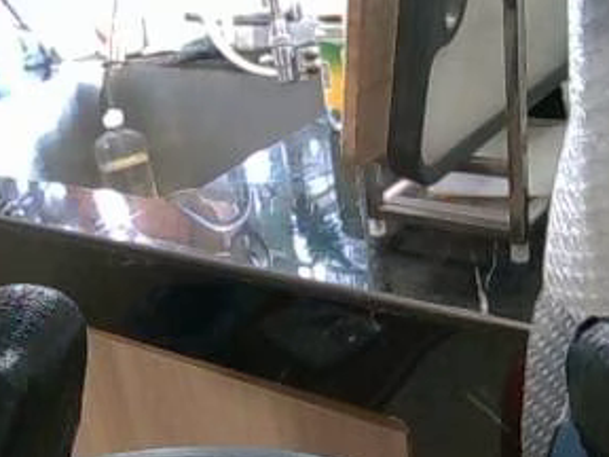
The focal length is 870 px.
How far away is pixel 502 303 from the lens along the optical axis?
0.490 metres

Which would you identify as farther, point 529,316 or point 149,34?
point 149,34

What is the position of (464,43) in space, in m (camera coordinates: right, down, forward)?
(0.088, -0.102, 0.485)

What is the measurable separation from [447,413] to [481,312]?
0.072m

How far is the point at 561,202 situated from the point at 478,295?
0.162 metres

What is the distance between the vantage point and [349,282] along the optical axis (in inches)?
21.02

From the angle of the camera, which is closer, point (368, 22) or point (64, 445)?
point (64, 445)

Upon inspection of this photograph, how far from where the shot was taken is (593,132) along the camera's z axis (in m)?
0.300

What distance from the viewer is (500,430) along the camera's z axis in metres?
0.496

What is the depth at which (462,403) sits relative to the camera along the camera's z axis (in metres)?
0.507

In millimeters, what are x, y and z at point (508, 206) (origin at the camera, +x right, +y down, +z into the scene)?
(136, -14, 582)

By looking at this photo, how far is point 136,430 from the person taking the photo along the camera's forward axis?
738 mm

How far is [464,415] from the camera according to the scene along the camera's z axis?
1.670 ft

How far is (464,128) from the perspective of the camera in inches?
20.56

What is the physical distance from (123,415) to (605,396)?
2.277 feet

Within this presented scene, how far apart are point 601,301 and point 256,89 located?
0.796 metres

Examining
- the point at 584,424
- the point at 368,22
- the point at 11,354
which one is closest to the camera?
the point at 11,354
